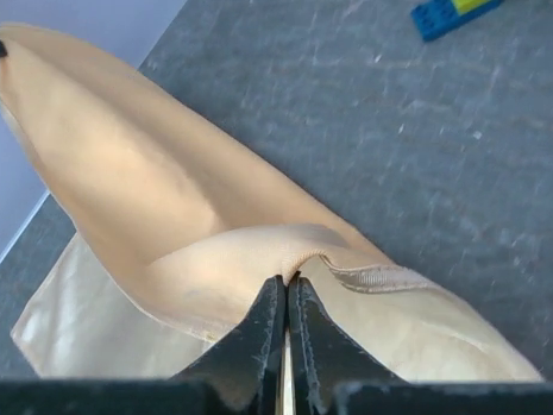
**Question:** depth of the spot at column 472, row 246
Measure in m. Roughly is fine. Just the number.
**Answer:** 0.33

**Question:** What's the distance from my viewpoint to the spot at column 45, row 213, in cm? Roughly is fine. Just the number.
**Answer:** 61

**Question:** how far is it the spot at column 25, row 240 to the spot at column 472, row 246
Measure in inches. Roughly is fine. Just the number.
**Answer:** 20

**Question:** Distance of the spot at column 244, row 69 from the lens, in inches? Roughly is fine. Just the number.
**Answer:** 21

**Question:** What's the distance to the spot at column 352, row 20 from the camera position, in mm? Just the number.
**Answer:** 480

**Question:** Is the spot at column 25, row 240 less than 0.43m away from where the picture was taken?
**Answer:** no

